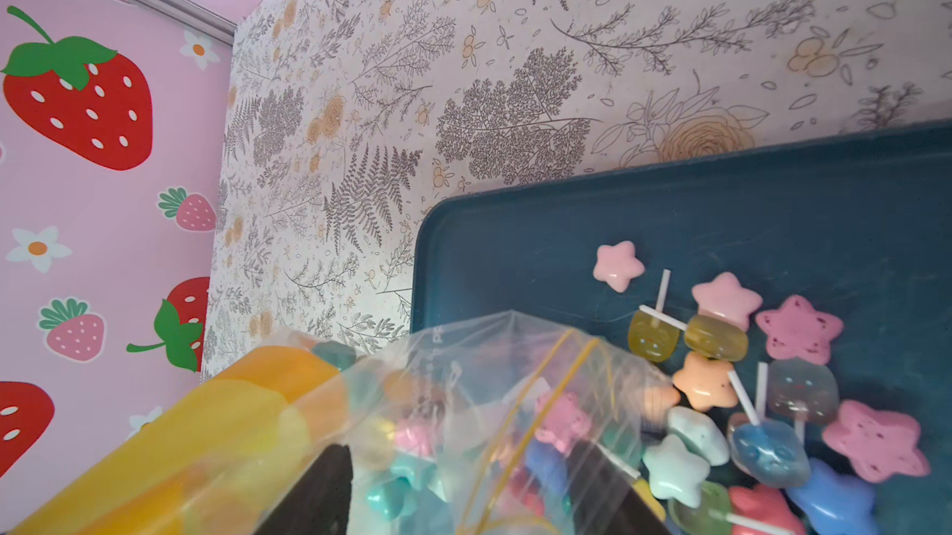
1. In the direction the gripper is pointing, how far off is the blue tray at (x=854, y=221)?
7.0 centimeters
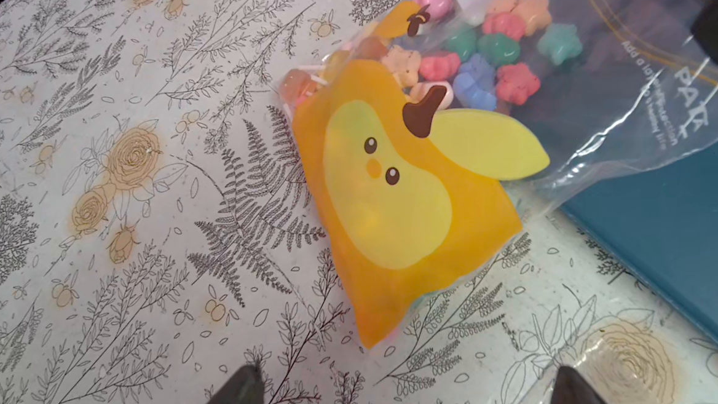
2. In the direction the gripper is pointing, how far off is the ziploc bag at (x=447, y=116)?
9.8 centimeters
